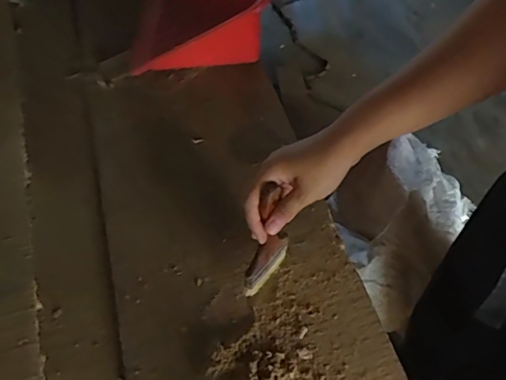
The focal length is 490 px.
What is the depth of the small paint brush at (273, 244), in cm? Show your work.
Opposite edges: (272, 182), (251, 296)
True span across the line of sight ≈ 12.7 cm
Apparent span = sqrt((272 - 251)^2 + (296 - 182)^2) = 116 px
Depth = focal length * true span / apparent span = 490 * 12.7 / 116 = 53.6 cm
